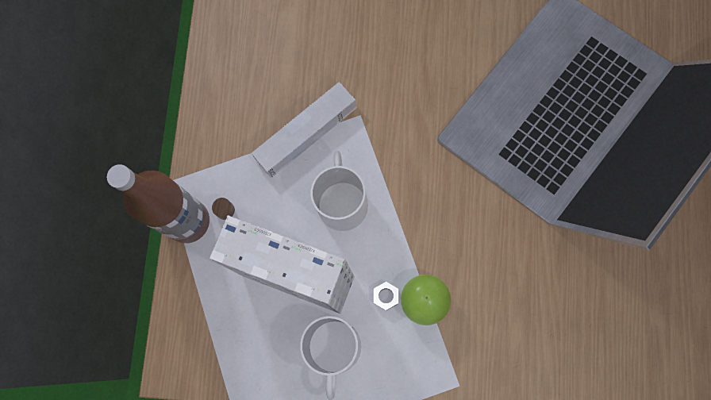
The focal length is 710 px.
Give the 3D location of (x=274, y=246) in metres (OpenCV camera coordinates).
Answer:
(-0.109, 0.062, 0.956)

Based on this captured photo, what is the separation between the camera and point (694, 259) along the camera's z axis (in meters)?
1.129

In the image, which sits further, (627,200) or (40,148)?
(40,148)

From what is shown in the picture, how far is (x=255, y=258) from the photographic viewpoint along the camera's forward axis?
95.4 centimetres

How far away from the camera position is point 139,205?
96.7cm

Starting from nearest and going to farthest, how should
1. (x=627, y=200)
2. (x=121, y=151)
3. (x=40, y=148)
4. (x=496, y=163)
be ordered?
(x=627, y=200) < (x=496, y=163) < (x=40, y=148) < (x=121, y=151)

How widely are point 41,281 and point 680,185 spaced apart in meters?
1.089

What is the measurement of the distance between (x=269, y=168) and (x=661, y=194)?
592 mm

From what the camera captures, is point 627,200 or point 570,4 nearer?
point 627,200

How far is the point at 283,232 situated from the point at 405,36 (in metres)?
0.401

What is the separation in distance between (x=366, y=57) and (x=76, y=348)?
845 millimetres

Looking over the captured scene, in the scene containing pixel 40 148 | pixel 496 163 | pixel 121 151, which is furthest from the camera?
pixel 121 151

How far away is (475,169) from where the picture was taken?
3.845 ft

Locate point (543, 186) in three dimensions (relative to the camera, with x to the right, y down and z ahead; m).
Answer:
(0.305, -0.021, 1.156)

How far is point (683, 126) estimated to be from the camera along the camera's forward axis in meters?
1.054

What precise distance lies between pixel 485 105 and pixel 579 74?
0.167m

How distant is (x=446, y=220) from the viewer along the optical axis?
1165 millimetres

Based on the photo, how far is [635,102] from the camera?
46.37 inches

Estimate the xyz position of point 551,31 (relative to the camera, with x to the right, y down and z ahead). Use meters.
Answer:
(0.333, -0.287, 1.213)

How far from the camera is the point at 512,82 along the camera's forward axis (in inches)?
47.15

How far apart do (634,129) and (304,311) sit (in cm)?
60.5

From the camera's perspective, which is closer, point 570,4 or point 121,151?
point 570,4

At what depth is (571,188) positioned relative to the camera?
1153 mm
